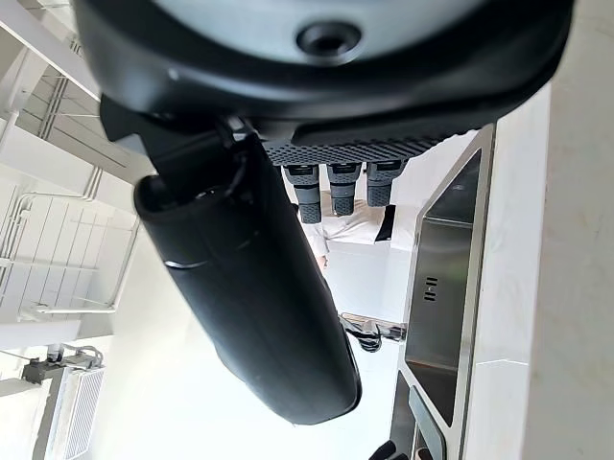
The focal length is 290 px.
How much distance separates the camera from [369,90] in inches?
1.84

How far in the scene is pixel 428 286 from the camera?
62.0cm

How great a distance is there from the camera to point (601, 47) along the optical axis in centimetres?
17.9

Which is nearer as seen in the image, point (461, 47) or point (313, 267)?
point (461, 47)

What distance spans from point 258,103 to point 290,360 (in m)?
0.06

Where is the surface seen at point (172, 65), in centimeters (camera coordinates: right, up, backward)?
(-1.9, 2.5, -4.2)

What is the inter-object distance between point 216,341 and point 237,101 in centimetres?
5.0

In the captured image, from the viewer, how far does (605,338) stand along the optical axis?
0.15 metres

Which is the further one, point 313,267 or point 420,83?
point 313,267

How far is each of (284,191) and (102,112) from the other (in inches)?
1.43

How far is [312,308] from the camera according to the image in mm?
67

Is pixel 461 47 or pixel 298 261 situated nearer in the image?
pixel 461 47

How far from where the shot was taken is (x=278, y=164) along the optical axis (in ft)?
0.29

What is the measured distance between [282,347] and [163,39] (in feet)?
0.20

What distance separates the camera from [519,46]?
4.1 cm

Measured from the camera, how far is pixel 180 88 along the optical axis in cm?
4.5

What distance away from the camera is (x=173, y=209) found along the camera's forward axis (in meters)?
0.05

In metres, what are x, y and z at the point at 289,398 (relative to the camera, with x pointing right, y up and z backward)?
(-0.004, -0.040, -0.073)

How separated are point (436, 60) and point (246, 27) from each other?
0.092 ft

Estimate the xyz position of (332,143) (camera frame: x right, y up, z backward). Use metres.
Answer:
(0.006, 0.021, -0.062)
